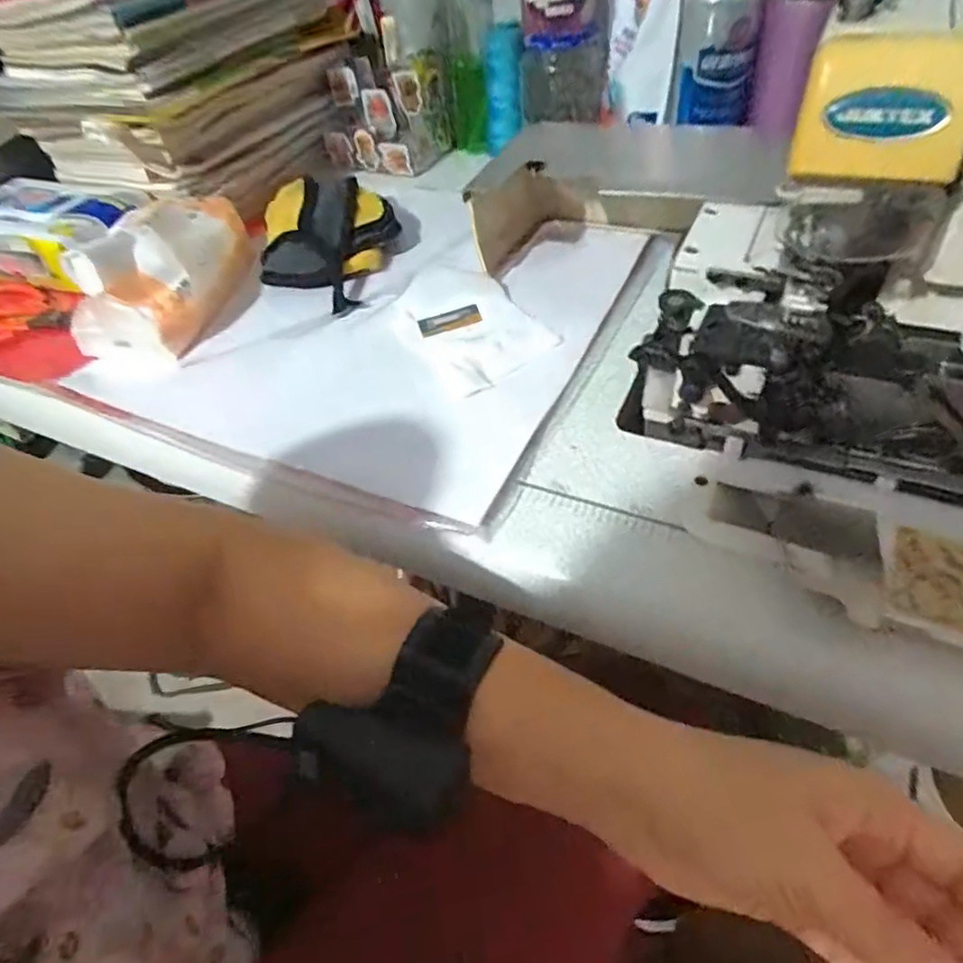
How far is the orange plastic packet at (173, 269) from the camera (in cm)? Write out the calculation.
Endpoints: (64, 259), (259, 259)
Actual size ≈ 16.2 cm
Size in pixels = 259 − 64 = 195 px
Focal length ≈ 620 px
Depth = focal length × actual size ÷ size in pixels = 620 × 16.2 ÷ 195 = 51.5 cm
